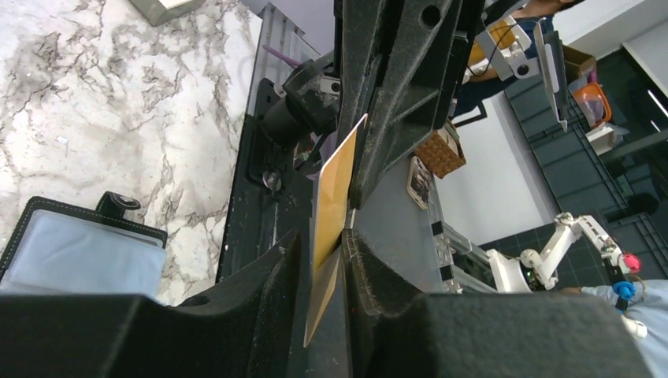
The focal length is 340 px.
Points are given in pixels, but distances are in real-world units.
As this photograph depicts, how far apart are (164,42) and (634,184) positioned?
8.380 feet

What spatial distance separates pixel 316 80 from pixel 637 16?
2864mm

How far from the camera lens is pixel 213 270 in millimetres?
347

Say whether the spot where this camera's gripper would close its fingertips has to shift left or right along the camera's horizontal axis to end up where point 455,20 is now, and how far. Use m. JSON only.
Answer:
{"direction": "right", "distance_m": 0.060}

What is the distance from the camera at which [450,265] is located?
29.55 inches

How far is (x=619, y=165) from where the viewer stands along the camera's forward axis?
82.44 inches

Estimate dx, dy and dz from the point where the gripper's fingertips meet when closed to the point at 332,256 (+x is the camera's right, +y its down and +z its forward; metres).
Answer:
(0.006, 0.006, -0.017)

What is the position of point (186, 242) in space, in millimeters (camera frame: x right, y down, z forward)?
(-149, 48, 337)

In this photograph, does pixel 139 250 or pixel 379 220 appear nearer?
pixel 139 250

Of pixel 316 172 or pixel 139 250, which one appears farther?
pixel 316 172

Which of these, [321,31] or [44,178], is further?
[321,31]

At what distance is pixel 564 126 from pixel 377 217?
0.366 meters

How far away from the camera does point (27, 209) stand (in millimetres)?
251

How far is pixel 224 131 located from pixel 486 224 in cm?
228.7

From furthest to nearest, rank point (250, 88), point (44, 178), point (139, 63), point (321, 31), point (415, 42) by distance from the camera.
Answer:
point (321, 31), point (250, 88), point (139, 63), point (44, 178), point (415, 42)

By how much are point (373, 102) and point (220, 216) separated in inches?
11.33

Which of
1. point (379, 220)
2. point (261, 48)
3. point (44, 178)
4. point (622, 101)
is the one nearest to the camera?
point (44, 178)

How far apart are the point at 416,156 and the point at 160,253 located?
698mm

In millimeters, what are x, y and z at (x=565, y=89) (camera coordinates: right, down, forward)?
(385, -175, 570)

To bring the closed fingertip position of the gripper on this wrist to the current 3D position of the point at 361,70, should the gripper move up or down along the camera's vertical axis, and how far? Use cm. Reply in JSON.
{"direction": "up", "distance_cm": 6.9}

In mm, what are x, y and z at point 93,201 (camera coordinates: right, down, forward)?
(-208, 7, 288)

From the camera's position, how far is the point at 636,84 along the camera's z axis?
2241 mm

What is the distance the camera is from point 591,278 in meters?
1.859

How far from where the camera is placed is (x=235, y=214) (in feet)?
1.301

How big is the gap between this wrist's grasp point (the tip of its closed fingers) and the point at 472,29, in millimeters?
124

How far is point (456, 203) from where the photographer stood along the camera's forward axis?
2547 mm

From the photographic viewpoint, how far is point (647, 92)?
7.167 feet
